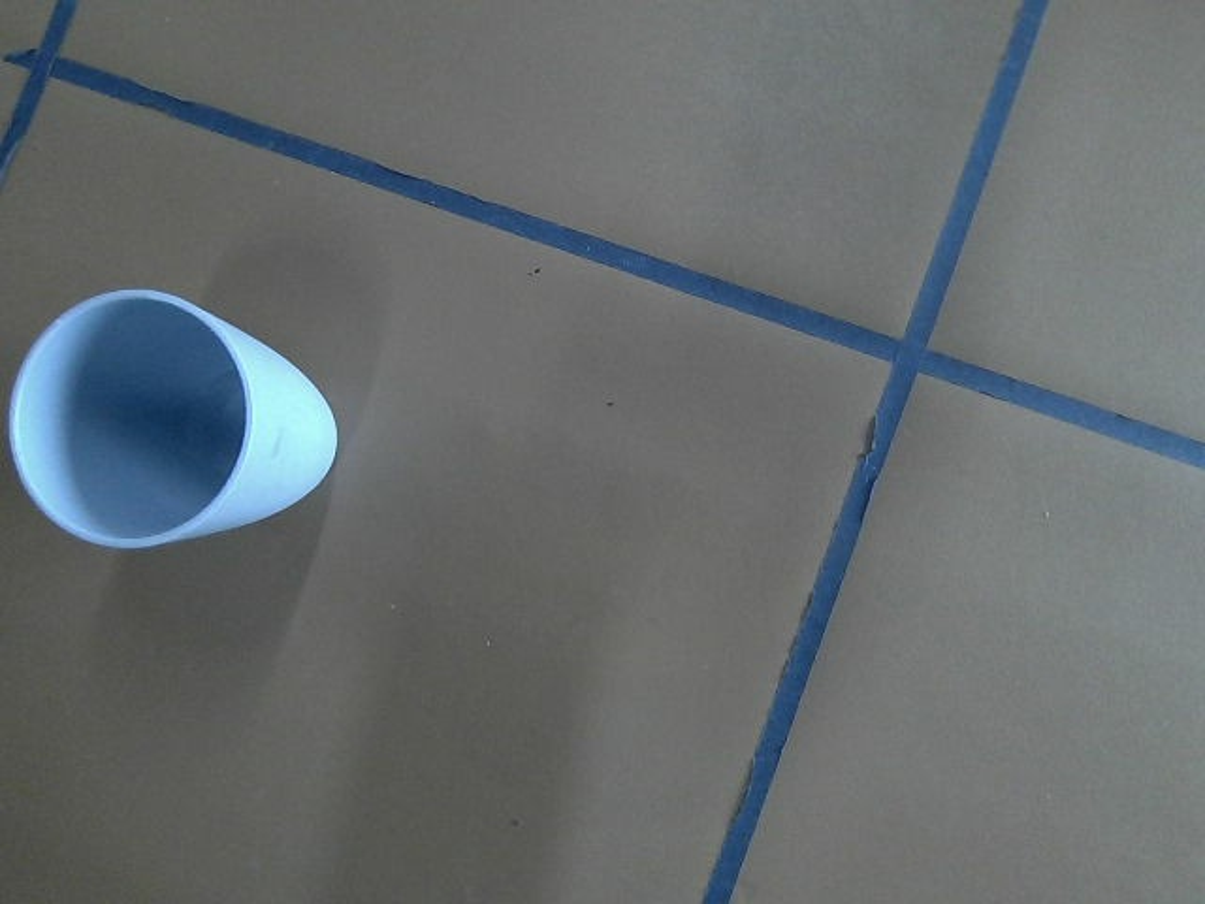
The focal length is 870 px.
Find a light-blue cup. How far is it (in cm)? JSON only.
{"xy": [160, 428], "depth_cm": 33.9}
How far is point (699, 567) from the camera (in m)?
0.355
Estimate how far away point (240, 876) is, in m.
0.359
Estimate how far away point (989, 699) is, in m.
0.346
